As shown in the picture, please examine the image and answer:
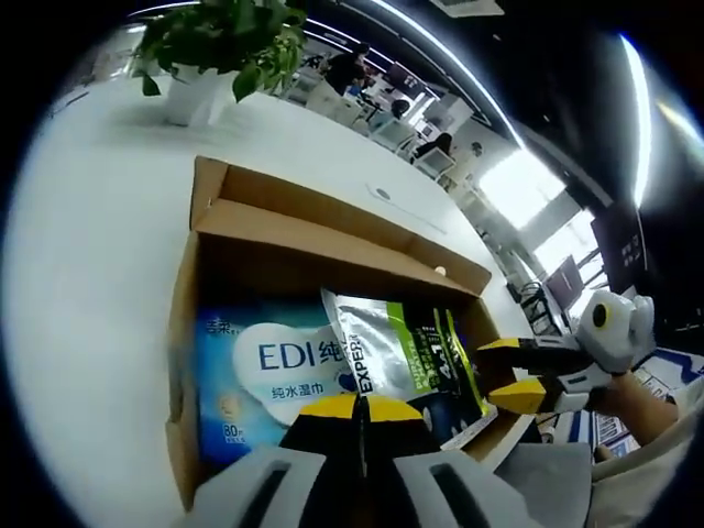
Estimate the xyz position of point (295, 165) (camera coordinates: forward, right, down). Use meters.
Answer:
(0.376, -0.125, -0.226)

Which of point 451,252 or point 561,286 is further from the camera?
point 561,286

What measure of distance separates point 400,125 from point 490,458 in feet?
9.092

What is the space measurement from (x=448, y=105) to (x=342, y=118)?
368.0 cm

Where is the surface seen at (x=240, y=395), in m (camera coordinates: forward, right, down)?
(0.110, -0.071, 0.063)

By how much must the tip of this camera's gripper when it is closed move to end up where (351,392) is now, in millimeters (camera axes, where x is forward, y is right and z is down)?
(20, -5, 20)

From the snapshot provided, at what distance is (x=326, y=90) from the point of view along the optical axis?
181.1cm

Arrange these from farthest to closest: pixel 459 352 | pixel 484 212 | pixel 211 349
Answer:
1. pixel 484 212
2. pixel 459 352
3. pixel 211 349

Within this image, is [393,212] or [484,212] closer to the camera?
[393,212]

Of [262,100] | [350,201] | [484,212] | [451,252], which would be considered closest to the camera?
[451,252]

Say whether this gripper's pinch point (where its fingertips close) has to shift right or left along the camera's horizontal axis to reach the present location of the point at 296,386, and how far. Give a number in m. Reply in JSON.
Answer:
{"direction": "left", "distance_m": 0.038}

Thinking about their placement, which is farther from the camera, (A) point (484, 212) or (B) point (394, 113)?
(A) point (484, 212)

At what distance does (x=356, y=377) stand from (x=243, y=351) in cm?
7.2

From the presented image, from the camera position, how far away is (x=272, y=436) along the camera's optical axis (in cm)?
10.7

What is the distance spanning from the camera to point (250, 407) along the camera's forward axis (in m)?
0.110

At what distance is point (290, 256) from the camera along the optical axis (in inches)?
5.16

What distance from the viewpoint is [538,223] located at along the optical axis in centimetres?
346.8

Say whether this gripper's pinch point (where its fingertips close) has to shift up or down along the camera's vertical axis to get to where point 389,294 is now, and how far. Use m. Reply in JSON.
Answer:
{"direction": "up", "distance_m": 0.044}

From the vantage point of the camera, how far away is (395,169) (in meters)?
0.771

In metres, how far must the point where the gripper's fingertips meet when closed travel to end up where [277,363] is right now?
0.052

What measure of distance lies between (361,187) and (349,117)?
2.623 meters

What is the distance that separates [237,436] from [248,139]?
0.474 meters

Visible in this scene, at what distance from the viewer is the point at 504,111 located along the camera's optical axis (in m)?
2.911

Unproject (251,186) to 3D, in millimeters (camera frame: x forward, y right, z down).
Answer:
(218, -123, -111)

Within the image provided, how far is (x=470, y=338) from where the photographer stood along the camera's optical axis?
25.7 cm

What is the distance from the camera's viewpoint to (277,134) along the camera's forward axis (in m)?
0.423

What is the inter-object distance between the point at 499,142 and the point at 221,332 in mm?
6169
